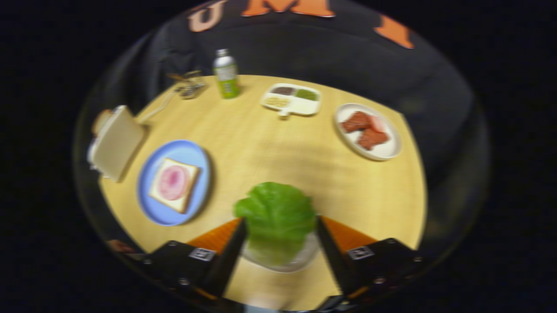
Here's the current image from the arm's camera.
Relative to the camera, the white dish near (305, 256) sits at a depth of 7.1 inches.
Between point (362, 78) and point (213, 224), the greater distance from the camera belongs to point (362, 78).
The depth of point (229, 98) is 15.5 inches.
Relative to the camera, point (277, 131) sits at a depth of 12.7 inches.
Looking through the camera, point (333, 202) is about 9.2 inches away.
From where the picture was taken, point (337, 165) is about 10.8 inches away.
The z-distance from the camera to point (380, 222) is 8.2 inches.
